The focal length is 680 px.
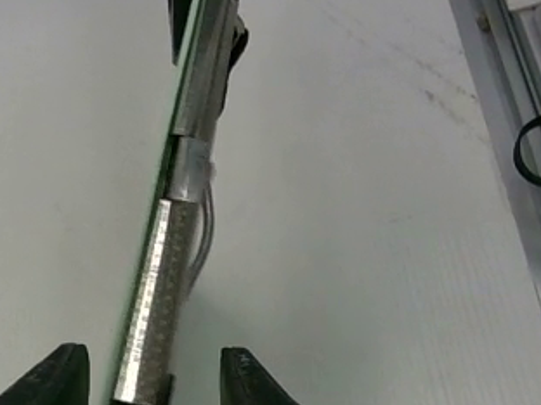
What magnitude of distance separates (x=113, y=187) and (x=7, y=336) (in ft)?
0.416

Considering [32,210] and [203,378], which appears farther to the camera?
[32,210]

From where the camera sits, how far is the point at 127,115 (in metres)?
0.506

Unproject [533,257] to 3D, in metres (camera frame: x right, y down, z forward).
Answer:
(0.158, 0.034, 0.433)

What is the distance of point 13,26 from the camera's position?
1.841ft

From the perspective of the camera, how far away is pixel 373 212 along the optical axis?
453 mm

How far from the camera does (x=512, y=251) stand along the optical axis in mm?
434

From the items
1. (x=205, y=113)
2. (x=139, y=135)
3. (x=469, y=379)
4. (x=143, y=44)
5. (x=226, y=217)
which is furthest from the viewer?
(x=143, y=44)

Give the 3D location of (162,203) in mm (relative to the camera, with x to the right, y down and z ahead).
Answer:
(-21, 0, 132)

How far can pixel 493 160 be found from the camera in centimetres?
46.9

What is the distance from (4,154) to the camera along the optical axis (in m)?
0.494

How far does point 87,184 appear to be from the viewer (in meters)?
0.476

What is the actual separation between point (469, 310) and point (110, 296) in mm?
222

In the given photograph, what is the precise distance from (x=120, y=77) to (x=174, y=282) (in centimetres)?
42.5

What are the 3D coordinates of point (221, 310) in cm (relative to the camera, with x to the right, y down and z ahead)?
(-3.1, 6.8, 42.2)

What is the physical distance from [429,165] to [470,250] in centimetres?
6.6

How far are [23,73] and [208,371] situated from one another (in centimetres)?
29.2

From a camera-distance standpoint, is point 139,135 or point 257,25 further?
point 257,25

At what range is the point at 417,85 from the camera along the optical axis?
504mm

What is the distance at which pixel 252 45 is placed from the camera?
1.745 ft

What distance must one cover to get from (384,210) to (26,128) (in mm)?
269

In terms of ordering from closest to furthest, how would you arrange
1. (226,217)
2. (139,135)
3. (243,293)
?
(243,293), (226,217), (139,135)
